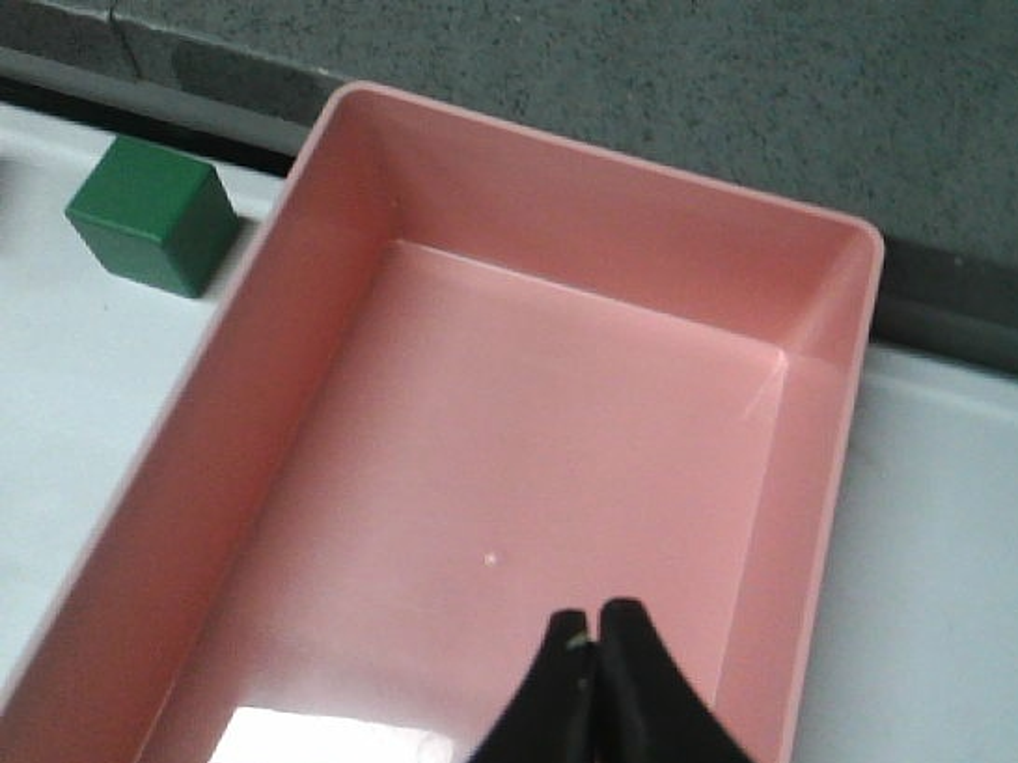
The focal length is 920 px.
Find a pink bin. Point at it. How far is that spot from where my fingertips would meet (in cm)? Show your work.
Where the fingertips would meet: pixel (614, 678), depth ≈ 11.7 cm
Pink bin: pixel (821, 467), depth ≈ 35.6 cm
Ahead = object depth − fingertip depth = 35.6 − 11.7 = 23.9 cm
Right of the fingertips ≈ 8.6 cm
Down from the fingertips ≈ -1.6 cm
Straight-line distance = √(ahead² + right² + down²) = √(23.9² + 8.6² + (-1.6)²) = 25.5 cm
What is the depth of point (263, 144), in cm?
46.3
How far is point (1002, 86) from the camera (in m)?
0.438
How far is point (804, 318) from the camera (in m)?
0.446
